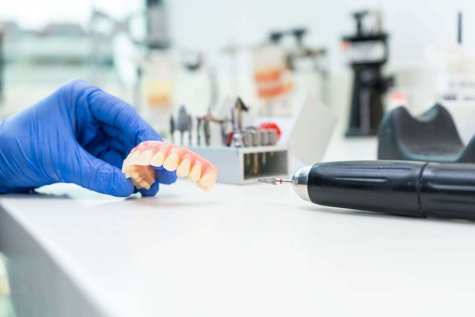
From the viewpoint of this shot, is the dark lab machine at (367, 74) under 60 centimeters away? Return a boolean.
False

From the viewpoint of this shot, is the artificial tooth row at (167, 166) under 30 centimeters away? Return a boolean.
False

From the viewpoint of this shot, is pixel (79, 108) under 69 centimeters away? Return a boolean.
True

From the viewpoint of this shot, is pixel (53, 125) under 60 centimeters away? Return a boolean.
True

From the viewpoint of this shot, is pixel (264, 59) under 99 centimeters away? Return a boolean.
False

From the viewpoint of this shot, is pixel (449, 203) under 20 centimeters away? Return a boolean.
False

